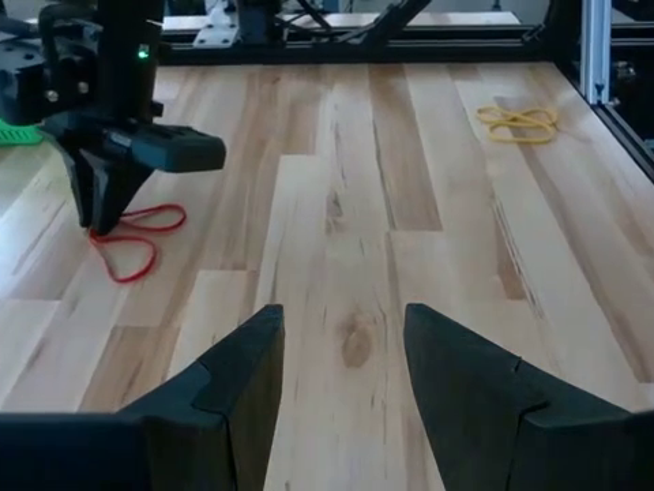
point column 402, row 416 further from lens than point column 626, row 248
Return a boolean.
False
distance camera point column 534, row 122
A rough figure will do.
About 45 cm
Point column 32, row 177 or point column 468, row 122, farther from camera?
Point column 468, row 122
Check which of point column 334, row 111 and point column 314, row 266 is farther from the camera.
Point column 334, row 111
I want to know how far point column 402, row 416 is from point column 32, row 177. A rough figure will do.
About 38 cm
